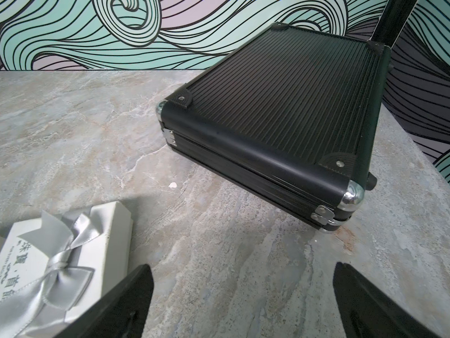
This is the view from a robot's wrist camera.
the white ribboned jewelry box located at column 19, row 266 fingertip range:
145mm
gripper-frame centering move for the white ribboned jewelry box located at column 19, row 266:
143mm to the left, then 20mm down
